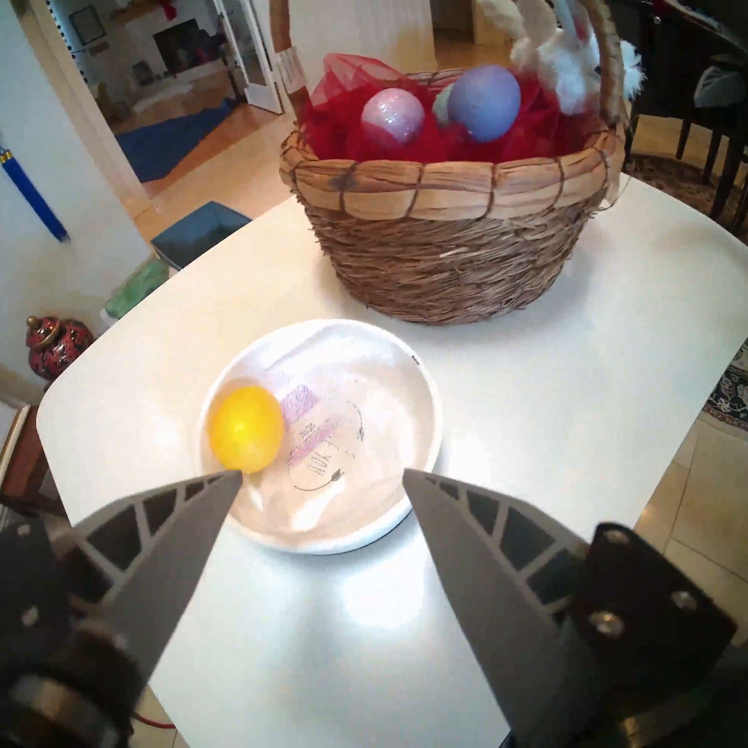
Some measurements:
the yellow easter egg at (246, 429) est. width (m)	0.05
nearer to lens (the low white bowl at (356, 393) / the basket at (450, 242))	basket
